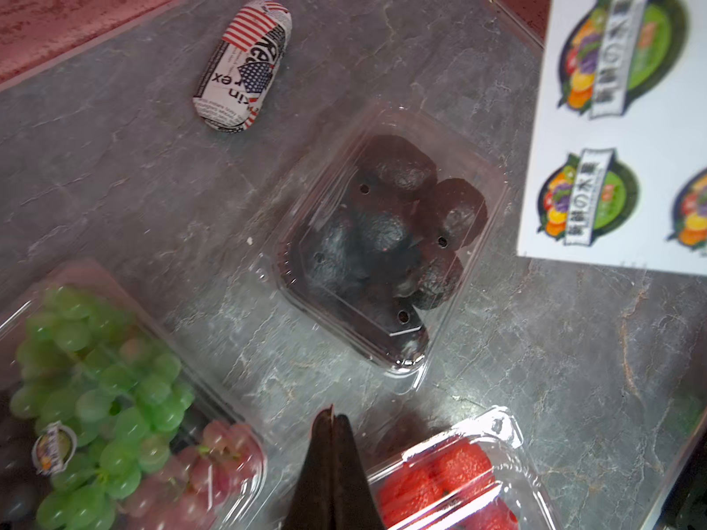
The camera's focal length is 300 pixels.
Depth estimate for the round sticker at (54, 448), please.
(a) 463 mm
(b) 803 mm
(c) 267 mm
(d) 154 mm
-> d
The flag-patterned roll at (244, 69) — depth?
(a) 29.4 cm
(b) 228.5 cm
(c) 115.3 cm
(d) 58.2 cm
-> a
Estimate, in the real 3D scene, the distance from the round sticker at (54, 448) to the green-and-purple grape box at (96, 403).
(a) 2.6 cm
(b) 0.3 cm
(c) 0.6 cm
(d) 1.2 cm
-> a
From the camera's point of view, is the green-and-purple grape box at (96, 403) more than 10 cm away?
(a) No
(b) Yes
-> b
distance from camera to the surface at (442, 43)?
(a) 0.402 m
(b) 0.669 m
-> a
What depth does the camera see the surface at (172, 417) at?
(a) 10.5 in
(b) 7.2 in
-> b
